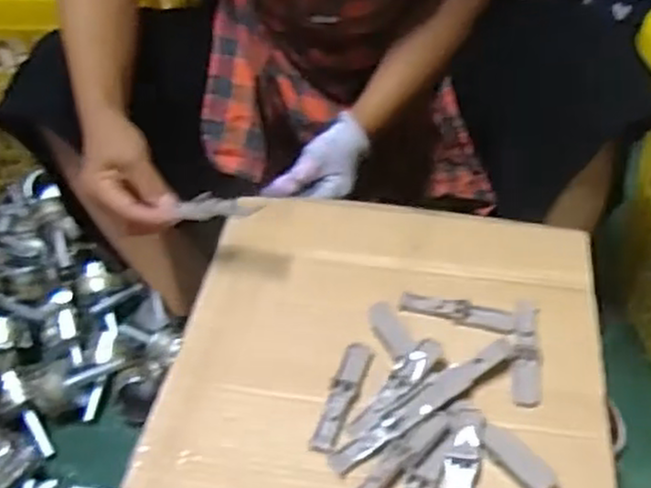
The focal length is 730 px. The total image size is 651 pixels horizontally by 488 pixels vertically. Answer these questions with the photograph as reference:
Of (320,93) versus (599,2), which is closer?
(320,93)

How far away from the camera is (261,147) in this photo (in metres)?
0.867

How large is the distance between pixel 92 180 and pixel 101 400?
1.237 ft

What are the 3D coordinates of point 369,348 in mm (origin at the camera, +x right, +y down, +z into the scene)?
(37, 86, 597)

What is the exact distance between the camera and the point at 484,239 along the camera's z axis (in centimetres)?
70.1

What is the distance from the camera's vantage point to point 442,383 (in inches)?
21.82

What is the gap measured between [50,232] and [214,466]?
0.584 metres

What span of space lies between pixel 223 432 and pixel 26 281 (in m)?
0.506

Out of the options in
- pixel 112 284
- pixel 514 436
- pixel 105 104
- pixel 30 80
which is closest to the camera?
pixel 514 436

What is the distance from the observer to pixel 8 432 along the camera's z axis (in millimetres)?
847

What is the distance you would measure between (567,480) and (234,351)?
0.272 metres

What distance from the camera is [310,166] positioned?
0.758 meters

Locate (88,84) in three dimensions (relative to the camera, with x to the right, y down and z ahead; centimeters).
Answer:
(-21.7, -14.6, 67.3)

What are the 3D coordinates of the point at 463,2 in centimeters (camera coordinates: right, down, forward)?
(14.9, -26.1, 78.0)

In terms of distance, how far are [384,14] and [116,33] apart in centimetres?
29.3

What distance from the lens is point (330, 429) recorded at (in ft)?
1.791

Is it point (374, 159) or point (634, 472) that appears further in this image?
point (374, 159)

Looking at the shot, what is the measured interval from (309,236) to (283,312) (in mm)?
99

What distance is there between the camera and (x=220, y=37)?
2.782 ft

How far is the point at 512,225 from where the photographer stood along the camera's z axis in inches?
28.38

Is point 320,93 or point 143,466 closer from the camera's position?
point 143,466

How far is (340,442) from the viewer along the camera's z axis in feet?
1.768

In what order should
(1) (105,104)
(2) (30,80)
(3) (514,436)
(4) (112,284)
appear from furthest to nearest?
(4) (112,284), (2) (30,80), (1) (105,104), (3) (514,436)
